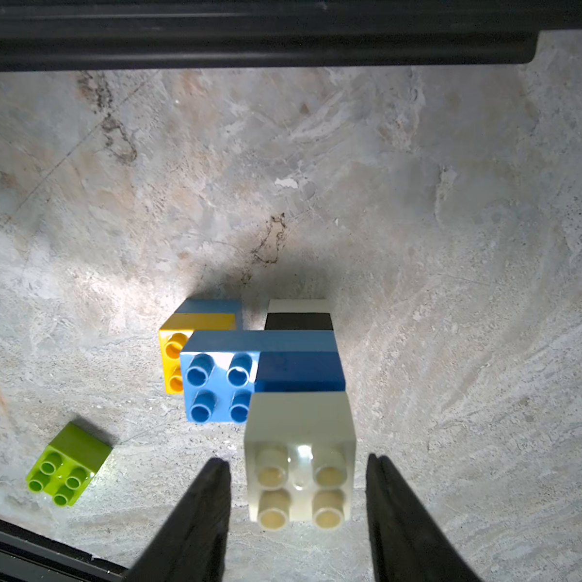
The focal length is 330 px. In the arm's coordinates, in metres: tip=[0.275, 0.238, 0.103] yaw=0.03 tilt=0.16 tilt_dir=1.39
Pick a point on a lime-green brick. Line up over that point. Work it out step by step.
Lime-green brick: at (65, 469)
Going straight down, the gripper lands at: (294, 473)
Error right in the image ≈ -0.138 m
Error up in the image ≈ -0.083 m
Image right, in the arm's axes = (cos(yaw), sin(yaw)) = (cos(0.03), sin(0.03)) = (1.000, 0.030)
Image up, in the arm's axes = (-sin(yaw), cos(yaw)) = (-0.030, 1.000)
Move = error right · image right + error up · image up = -0.138 · (1.000, 0.030) + (-0.083) · (-0.030, 1.000) = (-0.136, -0.087) m
Target = tip + move = (0.275, 0.238) + (-0.136, -0.087) = (0.139, 0.151) m
Distance to move = √((-0.136)² + (-0.087)²) = 0.161 m
Lined up before moving (within 0.02 m)? 0.161 ≥ 0.02, so no
